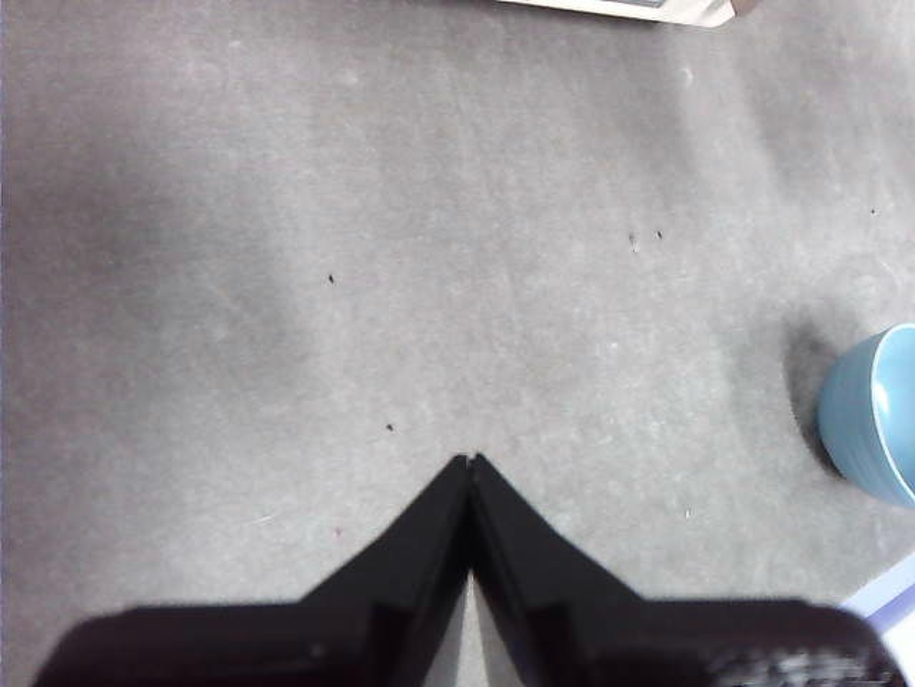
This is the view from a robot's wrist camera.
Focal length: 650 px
end effector to the blue bowl at x=875, y=417 axial: 232 mm
the blue bowl at x=875, y=417 L-R distance from jaws: right 233 mm
